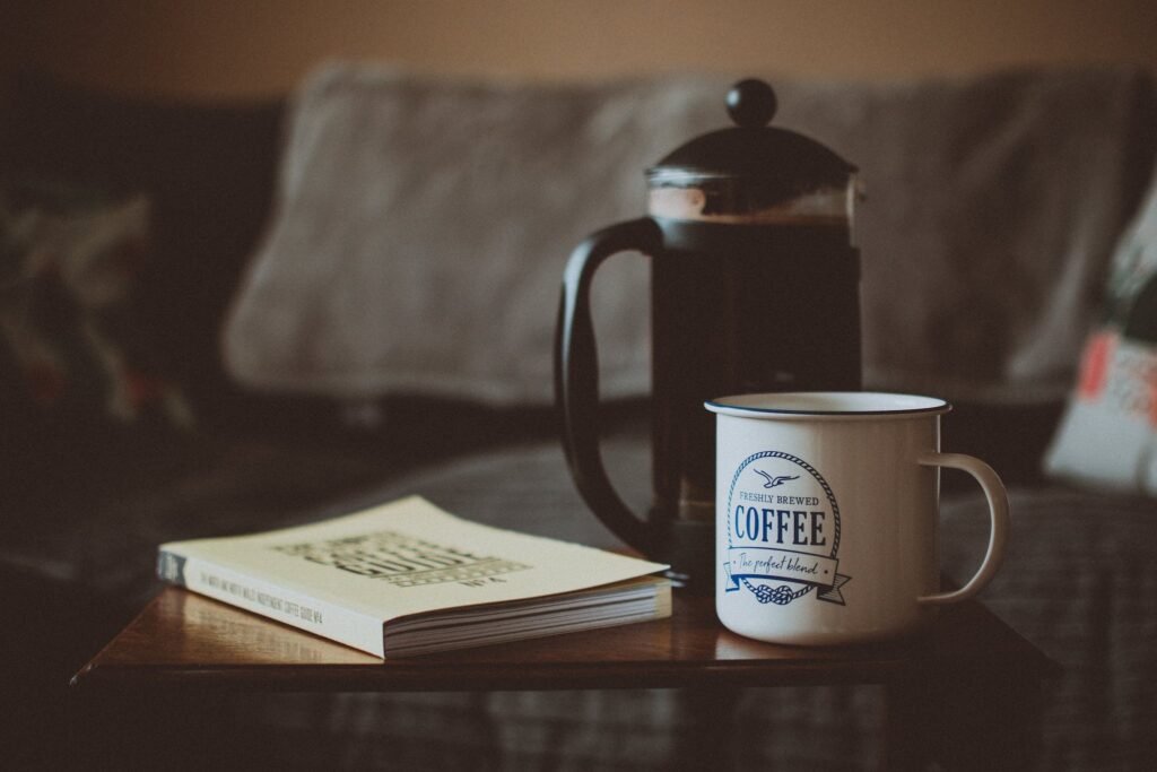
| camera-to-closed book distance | 79.5 cm |
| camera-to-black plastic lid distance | 81.6 cm |
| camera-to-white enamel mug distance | 73.3 cm |
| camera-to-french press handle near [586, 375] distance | 83.4 cm |
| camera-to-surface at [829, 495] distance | 73.2 cm |
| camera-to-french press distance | 82.1 cm |
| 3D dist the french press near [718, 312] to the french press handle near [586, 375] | 6.5 cm |
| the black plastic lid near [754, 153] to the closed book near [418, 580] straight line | 23.7 cm |
